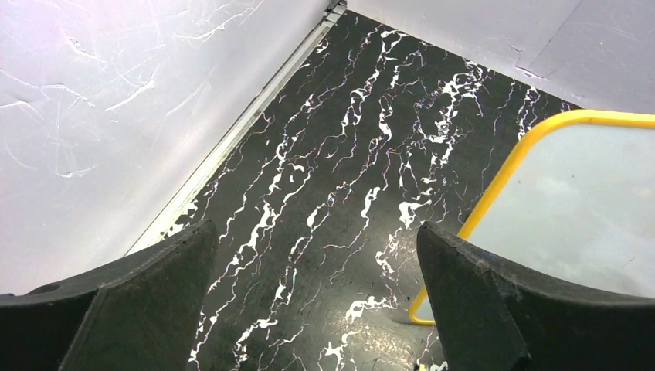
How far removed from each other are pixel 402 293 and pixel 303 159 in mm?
222

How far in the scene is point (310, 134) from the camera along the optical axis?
500 millimetres

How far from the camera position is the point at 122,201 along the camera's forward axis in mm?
388

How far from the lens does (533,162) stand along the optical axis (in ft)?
0.655

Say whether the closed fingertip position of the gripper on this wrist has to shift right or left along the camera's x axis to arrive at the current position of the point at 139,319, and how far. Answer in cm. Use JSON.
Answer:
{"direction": "left", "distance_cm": 4.5}

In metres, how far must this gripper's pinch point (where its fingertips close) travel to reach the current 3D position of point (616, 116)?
0.177

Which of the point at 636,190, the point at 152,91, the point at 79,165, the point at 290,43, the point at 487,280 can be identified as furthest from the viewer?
the point at 290,43

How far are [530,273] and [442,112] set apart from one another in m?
0.498

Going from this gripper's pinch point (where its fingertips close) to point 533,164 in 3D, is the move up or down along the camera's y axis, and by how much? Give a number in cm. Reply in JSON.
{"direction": "up", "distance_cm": 3.3}

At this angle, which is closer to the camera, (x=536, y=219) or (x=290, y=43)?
(x=536, y=219)

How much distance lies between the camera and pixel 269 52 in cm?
53.6

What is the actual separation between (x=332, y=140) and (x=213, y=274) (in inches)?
9.79

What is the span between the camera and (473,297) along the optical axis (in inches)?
3.78

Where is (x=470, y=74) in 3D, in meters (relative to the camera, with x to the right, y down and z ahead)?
(0.265, -0.203, 0.590)

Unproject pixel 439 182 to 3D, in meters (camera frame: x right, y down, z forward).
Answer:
(0.171, -0.010, 0.481)

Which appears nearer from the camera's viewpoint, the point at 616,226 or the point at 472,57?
the point at 616,226

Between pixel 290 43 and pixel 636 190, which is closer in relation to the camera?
pixel 636 190

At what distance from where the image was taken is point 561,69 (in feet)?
1.861

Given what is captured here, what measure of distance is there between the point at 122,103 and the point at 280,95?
25.3cm

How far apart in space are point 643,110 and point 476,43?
0.292 m

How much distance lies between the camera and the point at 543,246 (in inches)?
9.96

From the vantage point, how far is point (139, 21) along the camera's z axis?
29.7 cm

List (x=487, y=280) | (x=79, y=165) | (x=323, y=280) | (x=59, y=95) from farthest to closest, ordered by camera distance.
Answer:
(x=323, y=280) → (x=79, y=165) → (x=59, y=95) → (x=487, y=280)

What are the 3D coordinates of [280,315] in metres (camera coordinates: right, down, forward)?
(-0.046, 0.145, 0.381)

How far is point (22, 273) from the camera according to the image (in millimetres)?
309

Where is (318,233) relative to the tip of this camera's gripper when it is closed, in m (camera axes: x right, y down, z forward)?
(-0.001, 0.039, 0.281)

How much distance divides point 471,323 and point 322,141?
0.415 m
